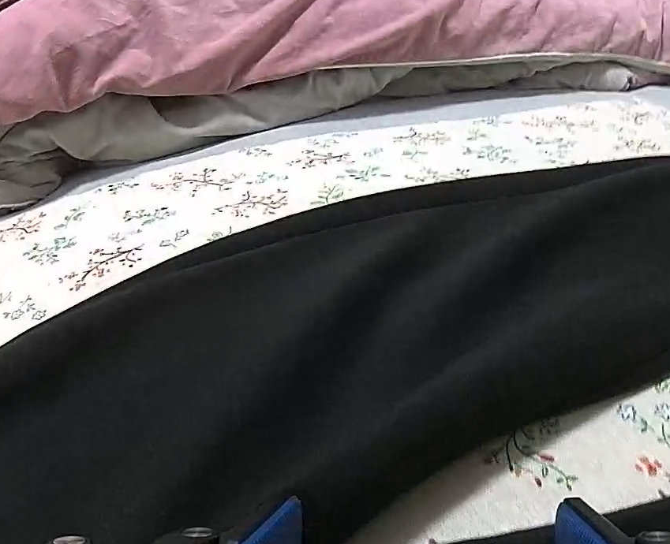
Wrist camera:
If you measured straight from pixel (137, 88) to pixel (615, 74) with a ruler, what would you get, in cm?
about 58.3 cm

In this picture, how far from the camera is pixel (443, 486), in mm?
about 189 mm

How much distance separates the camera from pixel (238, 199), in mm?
about 415 mm

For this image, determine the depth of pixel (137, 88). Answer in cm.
about 49.8 cm

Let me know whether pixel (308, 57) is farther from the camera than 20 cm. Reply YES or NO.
YES

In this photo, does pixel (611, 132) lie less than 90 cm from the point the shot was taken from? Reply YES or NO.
YES

